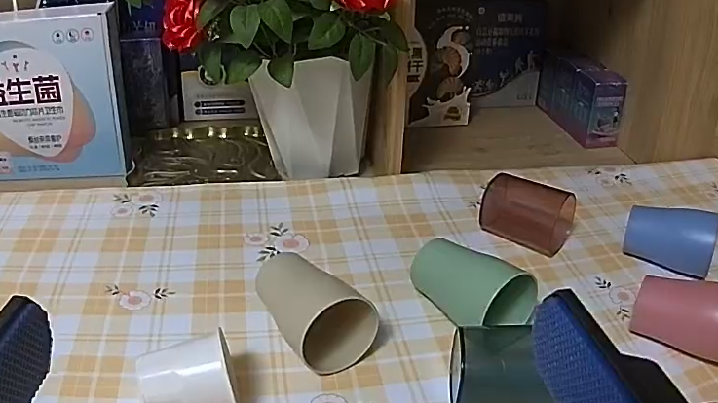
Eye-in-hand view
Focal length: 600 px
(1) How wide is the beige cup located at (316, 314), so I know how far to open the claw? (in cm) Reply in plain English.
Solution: Edge to edge, the beige cup located at (316, 314) spans 6.5 cm.
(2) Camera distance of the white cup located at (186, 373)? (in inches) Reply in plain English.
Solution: From the lens, the white cup located at (186, 373) is about 15.4 in away.
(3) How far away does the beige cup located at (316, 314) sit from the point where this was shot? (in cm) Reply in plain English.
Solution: From the lens, the beige cup located at (316, 314) is about 43.0 cm away.
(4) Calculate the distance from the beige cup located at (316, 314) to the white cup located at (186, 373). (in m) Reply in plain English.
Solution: Measured point to point, the beige cup located at (316, 314) and the white cup located at (186, 373) are 0.105 m apart.
